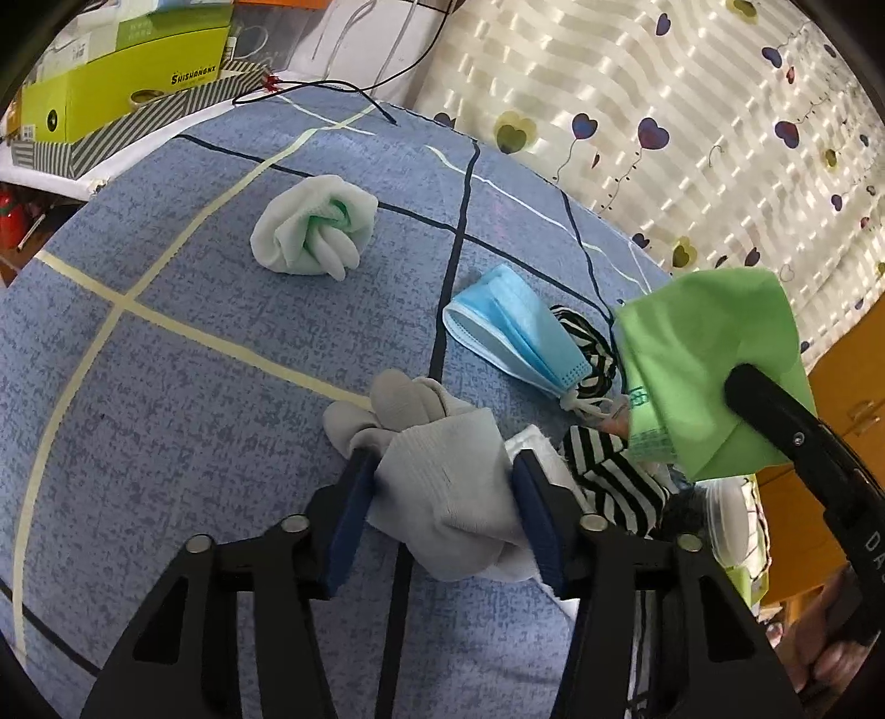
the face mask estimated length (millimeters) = 85
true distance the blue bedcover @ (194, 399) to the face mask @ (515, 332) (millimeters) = 162
